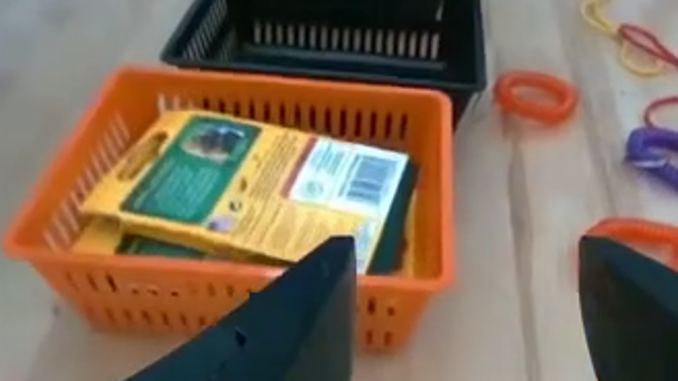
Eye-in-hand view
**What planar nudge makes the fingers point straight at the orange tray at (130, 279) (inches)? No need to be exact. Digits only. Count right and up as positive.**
[-4, -3]

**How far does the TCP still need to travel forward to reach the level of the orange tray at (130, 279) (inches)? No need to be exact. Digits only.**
4

